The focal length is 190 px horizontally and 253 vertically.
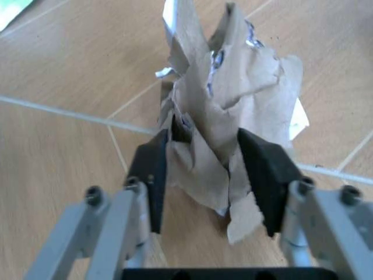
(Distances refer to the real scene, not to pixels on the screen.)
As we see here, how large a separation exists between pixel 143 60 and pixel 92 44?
0.06 metres

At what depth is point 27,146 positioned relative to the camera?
6.21 inches

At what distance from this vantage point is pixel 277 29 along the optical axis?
0.19m

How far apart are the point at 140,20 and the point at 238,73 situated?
0.12 meters

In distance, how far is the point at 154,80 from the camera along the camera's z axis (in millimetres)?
173

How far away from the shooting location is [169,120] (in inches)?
5.71

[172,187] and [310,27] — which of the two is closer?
[172,187]

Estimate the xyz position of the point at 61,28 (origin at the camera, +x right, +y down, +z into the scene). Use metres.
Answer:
(-0.130, -0.090, 0.198)

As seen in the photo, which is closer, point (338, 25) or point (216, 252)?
point (216, 252)

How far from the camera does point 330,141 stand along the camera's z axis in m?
0.15

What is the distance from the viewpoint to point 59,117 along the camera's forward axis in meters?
0.17

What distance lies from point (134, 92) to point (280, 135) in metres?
0.12

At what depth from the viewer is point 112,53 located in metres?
0.18

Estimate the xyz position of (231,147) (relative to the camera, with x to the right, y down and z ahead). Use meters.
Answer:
(0.034, 0.003, 0.136)

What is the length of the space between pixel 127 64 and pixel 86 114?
51mm

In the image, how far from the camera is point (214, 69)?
0.13 metres

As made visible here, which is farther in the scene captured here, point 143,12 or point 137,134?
point 143,12
